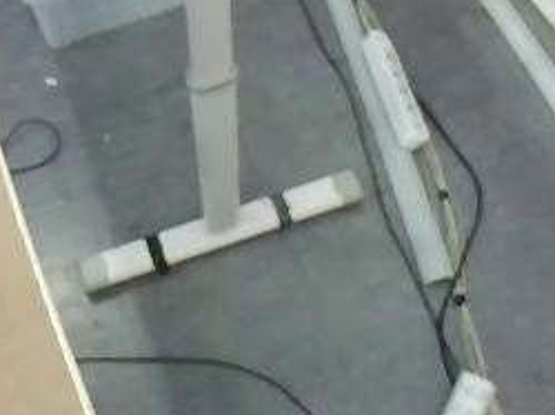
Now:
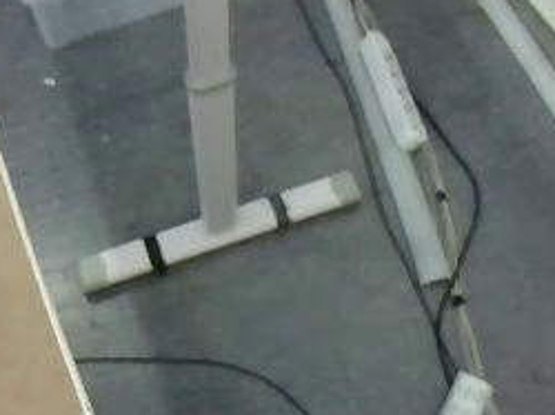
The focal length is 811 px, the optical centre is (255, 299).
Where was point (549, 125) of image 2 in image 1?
[551, 123]
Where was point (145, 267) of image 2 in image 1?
[147, 267]
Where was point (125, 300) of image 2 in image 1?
[127, 300]
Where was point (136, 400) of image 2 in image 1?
[138, 400]
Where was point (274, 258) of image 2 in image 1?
[276, 257]
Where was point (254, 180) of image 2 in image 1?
[256, 180]
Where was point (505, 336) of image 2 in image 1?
[507, 335]
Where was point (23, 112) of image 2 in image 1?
[24, 111]
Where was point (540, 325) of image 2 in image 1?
[542, 323]
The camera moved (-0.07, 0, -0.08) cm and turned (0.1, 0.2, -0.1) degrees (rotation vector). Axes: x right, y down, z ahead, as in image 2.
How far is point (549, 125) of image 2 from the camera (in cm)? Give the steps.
Same point in image 1: (551, 123)
Lens distortion: too large to triangulate
Depth by eye ~ 148.0 cm
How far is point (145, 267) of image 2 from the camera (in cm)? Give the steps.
Same point in image 1: (147, 267)
Lens distortion: small
With the camera's turn undone = (147, 267) rotated by (-0.1, -0.2, 0.1) degrees = (144, 268)
Disparity in x = 144 - 145 = -1 px, too small to triangulate
Depth by eye ~ 134.8 cm
